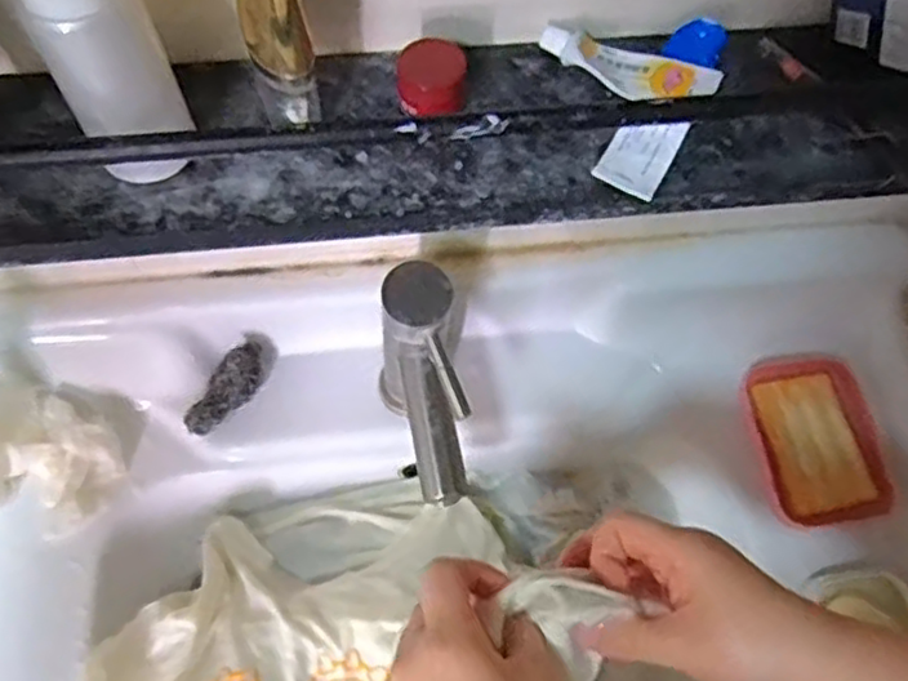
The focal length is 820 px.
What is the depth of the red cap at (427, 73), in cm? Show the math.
Edge pixels: (431, 38), (431, 117)
Real size ≈ 3.7 cm
Size in the image = 117 - 38 = 79 px
Depth = focal length · real size / size in the image = 820 · 3.7 / 79 = 38.4 cm
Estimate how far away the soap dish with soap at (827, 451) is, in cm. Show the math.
Edge pixels: (792, 357), (841, 523)
Real size ≈ 13.5 cm
Size in the image = √((841 - 792)² + (523 - 357)²) = 173 px
Depth = focal length · real size / size in the image = 820 · 13.5 / 173 = 64.0 cm
